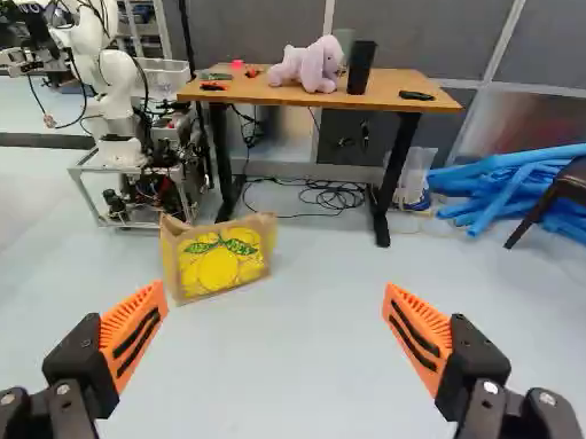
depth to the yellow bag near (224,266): 1.15 meters
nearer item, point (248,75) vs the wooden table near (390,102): the wooden table near (390,102)
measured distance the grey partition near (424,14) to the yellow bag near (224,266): 1.51 meters
